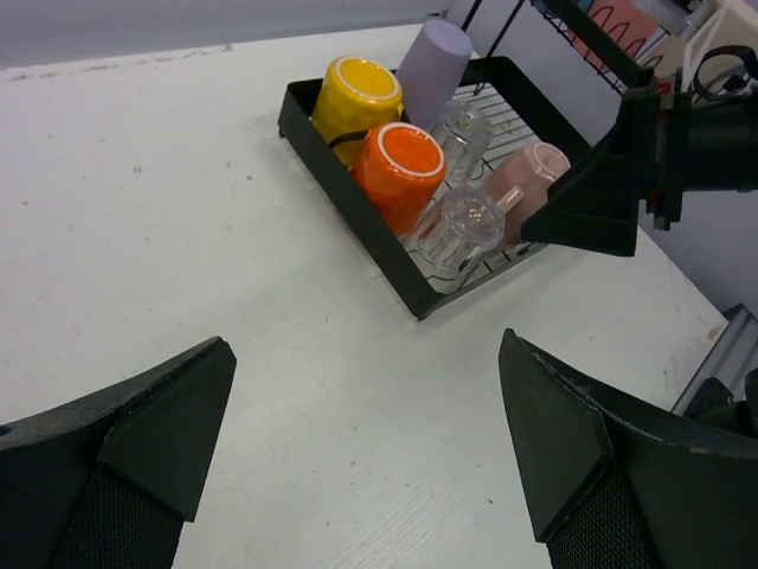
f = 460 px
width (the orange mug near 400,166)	3.1 inches.
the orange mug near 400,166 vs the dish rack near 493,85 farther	The dish rack.
